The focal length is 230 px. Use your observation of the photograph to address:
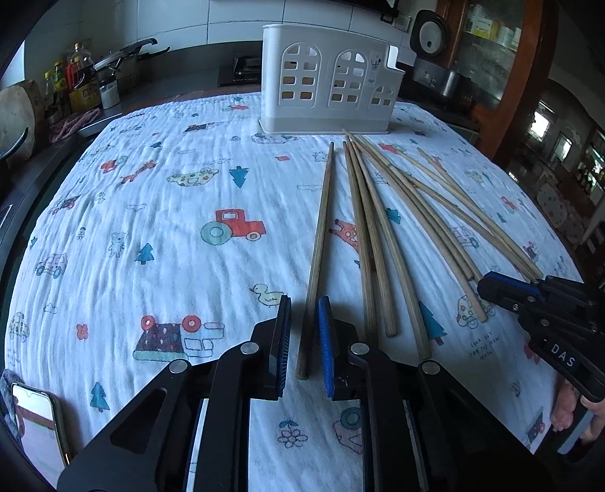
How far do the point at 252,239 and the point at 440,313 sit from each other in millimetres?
138

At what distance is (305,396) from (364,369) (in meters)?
0.049

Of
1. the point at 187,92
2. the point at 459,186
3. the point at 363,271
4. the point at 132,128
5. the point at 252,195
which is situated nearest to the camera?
the point at 363,271

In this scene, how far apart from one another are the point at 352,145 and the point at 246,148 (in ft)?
0.400

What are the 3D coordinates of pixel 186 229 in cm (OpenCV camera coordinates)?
(-8.7, -1.1, 15.5)

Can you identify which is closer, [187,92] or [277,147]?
[277,147]

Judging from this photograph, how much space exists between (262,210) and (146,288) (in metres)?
0.102

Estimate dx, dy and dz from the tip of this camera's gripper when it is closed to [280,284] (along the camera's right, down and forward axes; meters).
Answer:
(-0.014, -0.011, 0.007)

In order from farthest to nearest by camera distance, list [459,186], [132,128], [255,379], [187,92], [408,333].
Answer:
[187,92] > [132,128] > [459,186] > [408,333] > [255,379]

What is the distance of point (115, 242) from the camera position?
138 mm

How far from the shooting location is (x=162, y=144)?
238 millimetres

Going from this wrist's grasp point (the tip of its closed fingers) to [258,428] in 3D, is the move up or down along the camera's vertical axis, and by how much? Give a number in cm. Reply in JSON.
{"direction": "down", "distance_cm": 5.3}

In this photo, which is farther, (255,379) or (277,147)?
(277,147)

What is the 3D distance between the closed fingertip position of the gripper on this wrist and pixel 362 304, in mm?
35

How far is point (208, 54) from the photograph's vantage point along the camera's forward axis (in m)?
0.683

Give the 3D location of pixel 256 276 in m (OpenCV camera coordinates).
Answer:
(-0.029, 0.019, 0.139)

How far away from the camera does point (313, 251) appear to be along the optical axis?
5.99 inches

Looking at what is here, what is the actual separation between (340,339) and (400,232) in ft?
0.391

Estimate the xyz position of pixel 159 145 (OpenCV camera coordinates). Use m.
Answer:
(-0.188, -0.128, 0.237)

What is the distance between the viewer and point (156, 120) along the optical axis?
298 mm

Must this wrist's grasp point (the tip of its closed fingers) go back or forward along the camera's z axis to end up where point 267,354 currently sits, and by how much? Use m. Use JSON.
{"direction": "back", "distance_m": 0.056}

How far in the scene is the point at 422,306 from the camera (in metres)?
0.136

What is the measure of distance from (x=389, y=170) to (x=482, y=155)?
0.365m

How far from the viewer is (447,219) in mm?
197

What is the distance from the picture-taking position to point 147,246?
0.461 ft

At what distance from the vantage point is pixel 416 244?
171 millimetres

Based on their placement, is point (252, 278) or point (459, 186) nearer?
point (252, 278)
